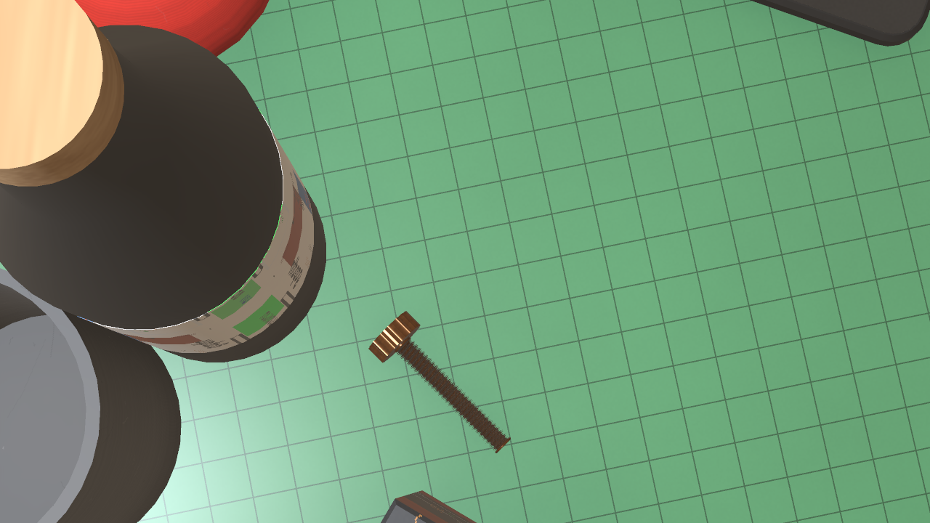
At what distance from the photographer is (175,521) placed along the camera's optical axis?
0.499 metres

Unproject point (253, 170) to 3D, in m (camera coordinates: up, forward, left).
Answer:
(0.018, 0.362, 0.041)

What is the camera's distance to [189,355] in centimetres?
47.5

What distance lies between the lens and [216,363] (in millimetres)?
503

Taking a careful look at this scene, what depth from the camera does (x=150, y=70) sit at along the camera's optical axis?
33.6 cm

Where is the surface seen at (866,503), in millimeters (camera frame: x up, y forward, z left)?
(-65, 498, -108)

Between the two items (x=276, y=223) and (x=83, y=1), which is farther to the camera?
(x=83, y=1)

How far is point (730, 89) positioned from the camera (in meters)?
0.511

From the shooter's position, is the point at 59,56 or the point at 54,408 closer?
the point at 59,56

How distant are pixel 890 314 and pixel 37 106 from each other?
0.959 feet

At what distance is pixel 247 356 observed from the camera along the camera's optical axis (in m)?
0.500

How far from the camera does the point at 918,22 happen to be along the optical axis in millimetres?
505

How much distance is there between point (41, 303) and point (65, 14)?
0.130 m

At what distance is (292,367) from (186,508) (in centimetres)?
4.7

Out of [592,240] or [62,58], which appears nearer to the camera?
[62,58]

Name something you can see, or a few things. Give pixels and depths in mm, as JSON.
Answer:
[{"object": "bottle", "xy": [148, 187], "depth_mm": 329}]

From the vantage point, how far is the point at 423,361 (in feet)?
1.622

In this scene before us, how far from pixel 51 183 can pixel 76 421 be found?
0.216 meters
